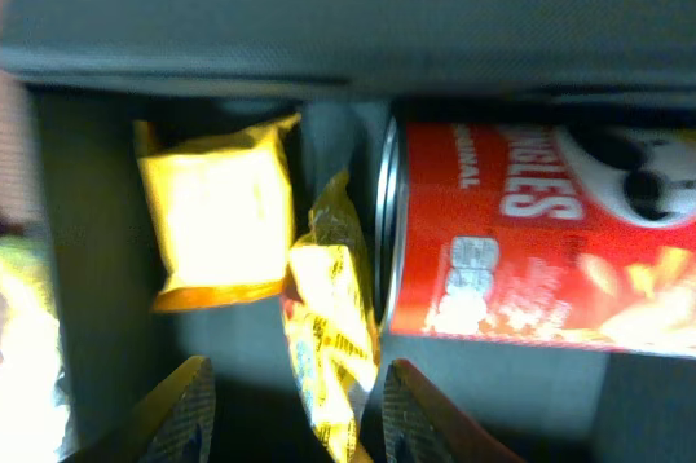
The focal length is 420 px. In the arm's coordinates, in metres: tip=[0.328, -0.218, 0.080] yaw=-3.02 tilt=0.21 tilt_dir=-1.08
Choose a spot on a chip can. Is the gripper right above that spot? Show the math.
Chip can: at (525, 243)
Going straight down, the gripper lands at: (303, 292)
Gap right in the picture ≈ 0.054 m
Gap up in the picture ≈ 0.030 m
Picture right, in the arm's axes = (cos(yaw), sin(yaw)) = (cos(-3.02), sin(-3.02)) = (-0.993, -0.121)
Picture up, in the arm's axes = (-sin(yaw), cos(yaw)) = (0.121, -0.993)
Move = gap right × picture right + gap up × picture up = 0.054 × (-0.993, -0.121) + 0.030 × (0.121, -0.993) = (-0.050, -0.036) m
Goal = tip + move = (0.328, -0.218) + (-0.050, -0.036) = (0.278, -0.254) m
Length of the move = √((-0.050)² + (-0.036)²) = 0.062 m
Lined up (within 0.02 m)? 0.062 ≥ 0.02, so no
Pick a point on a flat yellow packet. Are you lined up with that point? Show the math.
Flat yellow packet: at (219, 212)
Going straight down, the gripper lands at: (303, 292)
Gap right in the picture ≈ -0.030 m
Gap up in the picture ≈ 0.025 m
Picture right, in the arm's axes = (cos(yaw), sin(yaw)) = (cos(-3.02), sin(-3.02)) = (-0.993, -0.121)
Picture up, in the arm's axes = (-sin(yaw), cos(yaw)) = (0.121, -0.993)
Move = gap right × picture right + gap up × picture up = -0.030 × (-0.993, -0.121) + 0.025 × (0.121, -0.993) = (0.033, -0.021) m
Goal = tip + move = (0.328, -0.218) + (0.033, -0.021) = (0.361, -0.239) m
Length of the move = √(0.033² + (-0.021)²) = 0.039 m
Lined up (within 0.02 m)? 0.039 ≥ 0.02, so no
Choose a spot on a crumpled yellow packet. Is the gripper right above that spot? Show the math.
Crumpled yellow packet: at (331, 309)
Going straight down, the gripper lands at: (303, 292)
Gap right in the picture ≈ 0.010 m
Gap up in the picture ≈ -0.004 m
Picture right, in the arm's axes = (cos(yaw), sin(yaw)) = (cos(-3.02), sin(-3.02)) = (-0.993, -0.121)
Picture up, in the arm's axes = (-sin(yaw), cos(yaw)) = (0.121, -0.993)
Move = gap right × picture right + gap up × picture up = 0.010 × (-0.993, -0.121) + (-0.004) × (0.121, -0.993) = (-0.010, 0.003) m
Goal = tip + move = (0.328, -0.218) + (-0.010, 0.003) = (0.318, -0.215) m
Length of the move = √((-0.010)² + 0.003²) = 0.010 m
Lined up (within 0.02 m)? 0.010 < 0.02, so yes
